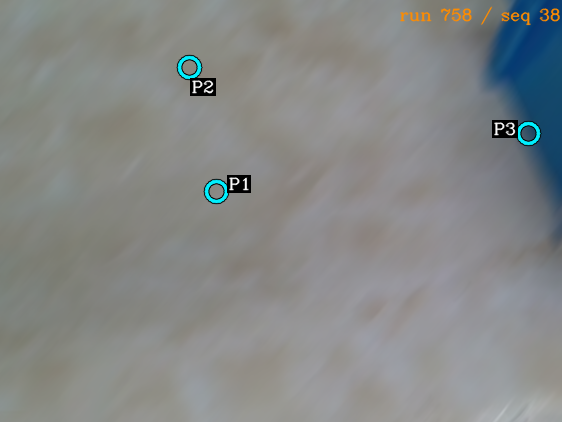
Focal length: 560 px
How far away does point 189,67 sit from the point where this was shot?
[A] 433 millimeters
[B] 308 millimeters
[A] 433 millimeters

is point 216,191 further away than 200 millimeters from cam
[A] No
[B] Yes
[B] Yes

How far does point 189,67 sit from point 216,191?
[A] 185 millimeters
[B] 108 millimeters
[B] 108 millimeters

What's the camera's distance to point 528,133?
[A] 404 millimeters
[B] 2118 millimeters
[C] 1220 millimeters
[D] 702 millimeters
[A] 404 millimeters

